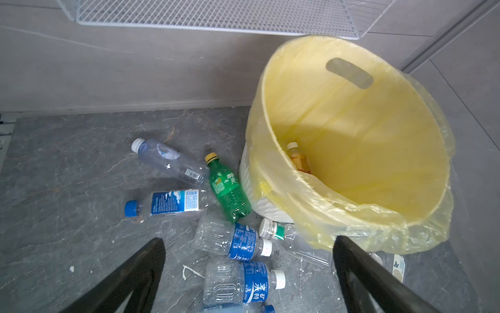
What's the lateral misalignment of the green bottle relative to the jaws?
0.043 m left.
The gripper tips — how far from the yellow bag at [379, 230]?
Around 0.138 m.
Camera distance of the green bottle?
Around 0.391 m.
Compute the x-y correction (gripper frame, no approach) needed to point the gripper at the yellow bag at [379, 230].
0.120 m right, then 0.047 m down.
